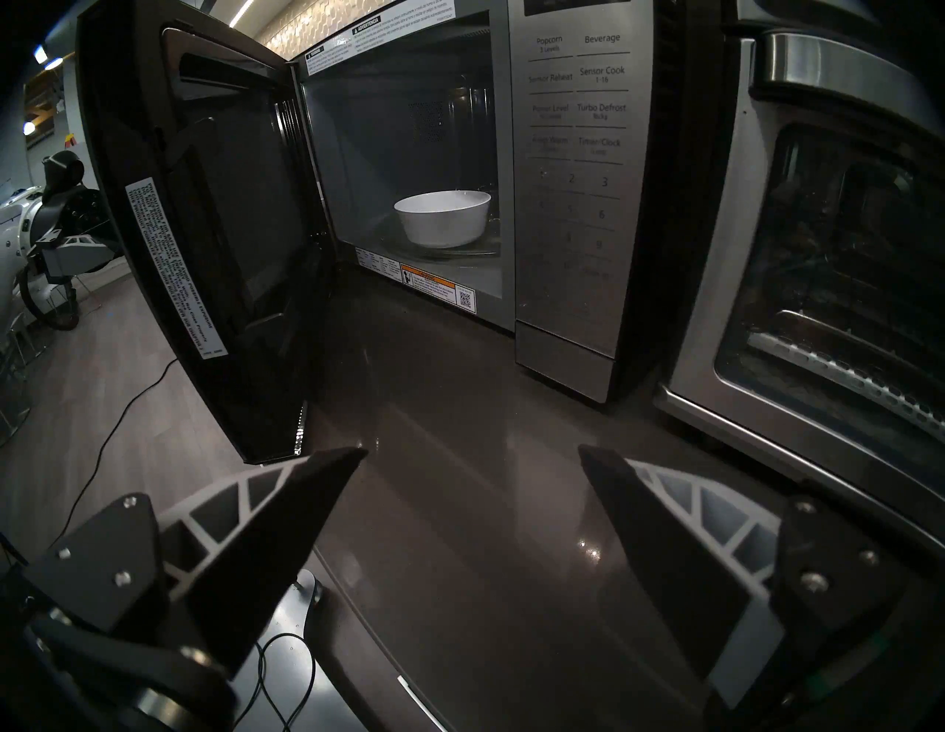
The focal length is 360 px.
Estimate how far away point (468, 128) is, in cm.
64.4
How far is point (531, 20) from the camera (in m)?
0.164
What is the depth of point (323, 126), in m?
0.472
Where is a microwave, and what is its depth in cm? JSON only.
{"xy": [562, 153], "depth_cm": 19.2}
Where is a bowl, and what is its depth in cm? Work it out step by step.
Position in the image: (442, 217)
Edges: (401, 223), (487, 216)
Apparent size = sqrt((487 - 401)^2 + (223 - 216)^2) = 86 px
Actual size ≈ 10.1 cm
Depth = focal length * actual size / apparent size = 360 * 10.1 / 86 = 42.3 cm
